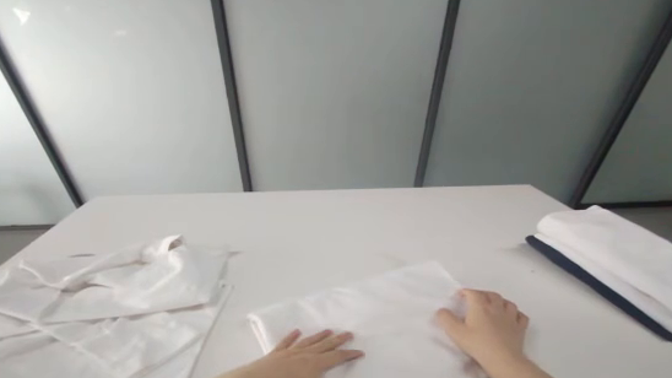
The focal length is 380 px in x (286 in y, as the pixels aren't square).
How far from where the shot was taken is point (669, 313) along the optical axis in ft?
1.690

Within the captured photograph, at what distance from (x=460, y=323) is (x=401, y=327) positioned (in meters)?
0.074

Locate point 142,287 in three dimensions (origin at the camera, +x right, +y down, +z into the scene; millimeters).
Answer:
(-295, 195, 535)

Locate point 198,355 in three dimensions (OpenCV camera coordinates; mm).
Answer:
(-175, 278, 428)

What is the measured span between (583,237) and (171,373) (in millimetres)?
673

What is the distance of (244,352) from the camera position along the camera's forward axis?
0.433 metres

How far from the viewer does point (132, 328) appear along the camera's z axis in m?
0.472

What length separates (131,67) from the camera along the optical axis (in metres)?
1.970

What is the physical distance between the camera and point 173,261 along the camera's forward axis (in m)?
0.590

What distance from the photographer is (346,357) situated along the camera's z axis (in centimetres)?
41.3

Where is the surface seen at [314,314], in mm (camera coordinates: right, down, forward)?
(-30, 228, 491)

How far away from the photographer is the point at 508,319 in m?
0.461

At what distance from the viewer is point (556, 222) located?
0.676 m

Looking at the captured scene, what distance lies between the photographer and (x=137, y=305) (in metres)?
0.510
